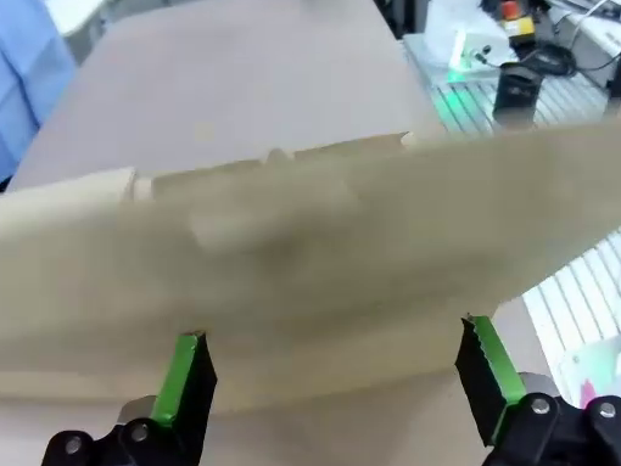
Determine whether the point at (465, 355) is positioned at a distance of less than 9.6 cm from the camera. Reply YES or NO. NO.
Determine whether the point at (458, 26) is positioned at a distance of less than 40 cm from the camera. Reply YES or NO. NO.
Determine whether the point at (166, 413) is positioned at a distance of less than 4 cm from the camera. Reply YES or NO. NO.
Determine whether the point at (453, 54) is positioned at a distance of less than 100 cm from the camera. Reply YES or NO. YES.
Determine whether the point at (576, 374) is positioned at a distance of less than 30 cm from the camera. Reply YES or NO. NO.
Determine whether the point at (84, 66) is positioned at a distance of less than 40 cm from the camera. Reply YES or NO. NO.
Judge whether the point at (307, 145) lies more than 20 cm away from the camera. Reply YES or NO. YES.
